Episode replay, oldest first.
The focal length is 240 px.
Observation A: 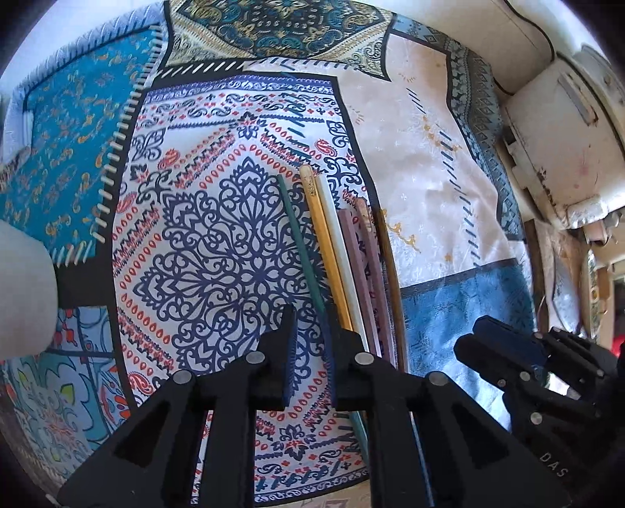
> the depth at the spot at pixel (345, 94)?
18.2 centimeters.
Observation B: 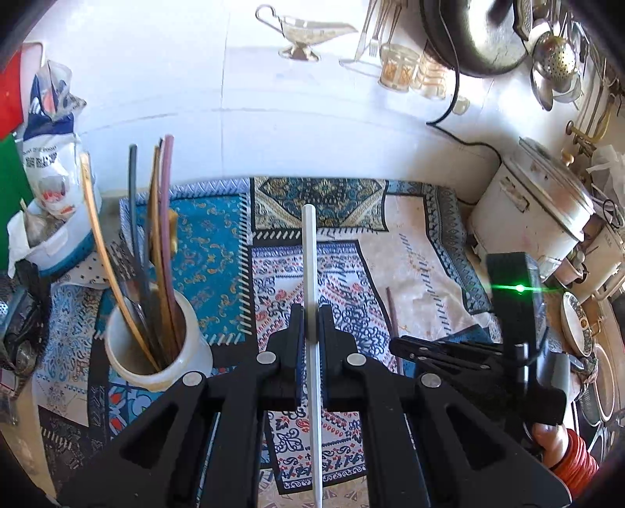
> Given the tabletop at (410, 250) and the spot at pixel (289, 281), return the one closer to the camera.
The spot at pixel (289, 281).
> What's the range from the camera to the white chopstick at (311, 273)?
12.9 centimeters.
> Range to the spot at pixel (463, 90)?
28.7 centimeters.
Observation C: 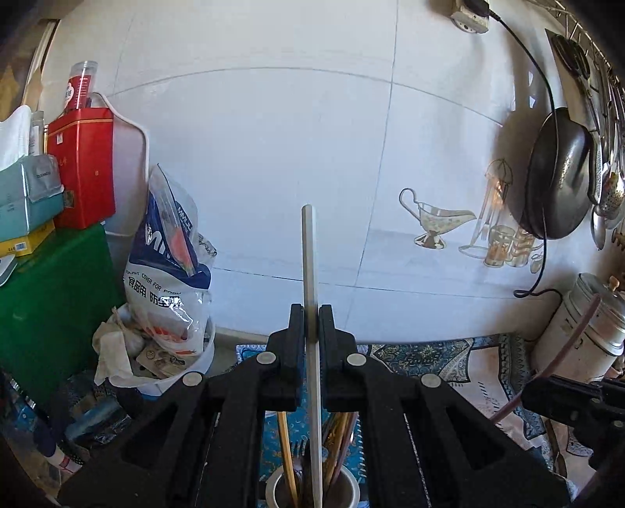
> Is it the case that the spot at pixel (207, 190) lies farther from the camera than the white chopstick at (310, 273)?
Yep.
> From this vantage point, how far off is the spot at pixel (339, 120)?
26.3 centimeters.
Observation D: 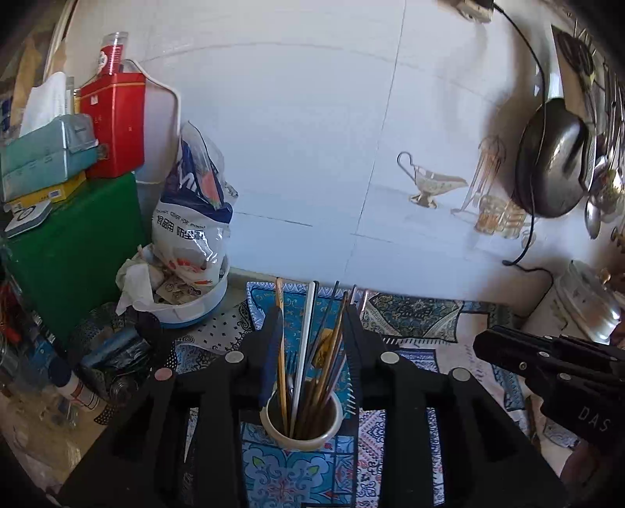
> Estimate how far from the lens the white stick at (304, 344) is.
24.8 centimeters.
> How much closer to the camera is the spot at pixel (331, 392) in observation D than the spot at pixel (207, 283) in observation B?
5.1 centimeters.
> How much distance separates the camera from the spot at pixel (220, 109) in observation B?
27.7 centimeters.
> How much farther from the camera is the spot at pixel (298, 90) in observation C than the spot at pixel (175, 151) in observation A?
11.6 centimeters.
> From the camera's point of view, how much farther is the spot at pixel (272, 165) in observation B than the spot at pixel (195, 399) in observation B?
31.0 centimeters.
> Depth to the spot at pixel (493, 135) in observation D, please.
27.8 centimeters.
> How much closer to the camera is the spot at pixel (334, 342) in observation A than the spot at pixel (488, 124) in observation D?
18.2 centimeters.
